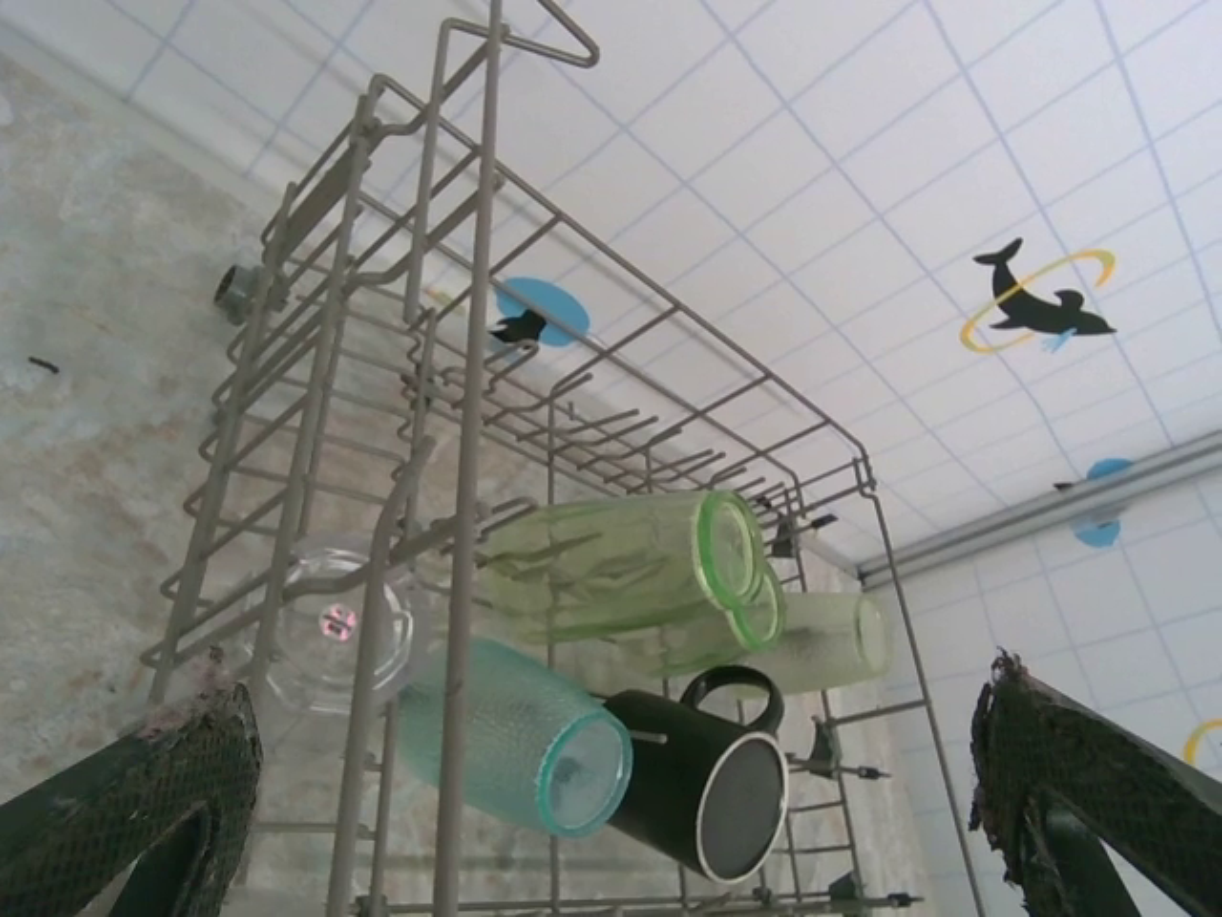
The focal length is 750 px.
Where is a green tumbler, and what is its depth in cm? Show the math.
Pixel: (600, 568)
Edges: (618, 498), (627, 632)
Span in the image = sqrt((627 - 618)**2 + (632 - 498)**2) = 134 px
Physical span ~ 7.1 cm
Depth = focal length * physical span / span in the image = 750 * 7.1 / 134 = 39.7 cm
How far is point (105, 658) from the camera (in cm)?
31.6
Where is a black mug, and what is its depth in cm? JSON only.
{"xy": [707, 797], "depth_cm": 37.8}
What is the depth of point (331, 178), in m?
0.339
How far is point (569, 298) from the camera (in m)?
0.615
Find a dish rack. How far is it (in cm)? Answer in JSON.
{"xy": [354, 354], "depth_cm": 45.8}
